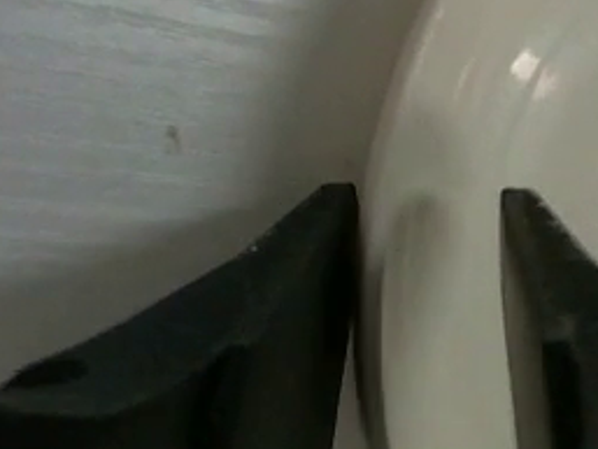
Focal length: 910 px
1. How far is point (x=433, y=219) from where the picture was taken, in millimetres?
Depth: 154 millimetres.
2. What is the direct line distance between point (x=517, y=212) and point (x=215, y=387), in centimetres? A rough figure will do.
About 6 centimetres apart.
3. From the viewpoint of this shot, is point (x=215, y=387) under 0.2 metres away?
yes
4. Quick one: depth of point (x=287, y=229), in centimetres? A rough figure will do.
Its depth is about 12 centimetres.
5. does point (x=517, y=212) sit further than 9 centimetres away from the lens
yes
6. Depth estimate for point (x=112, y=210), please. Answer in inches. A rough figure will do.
6 inches, roughly.
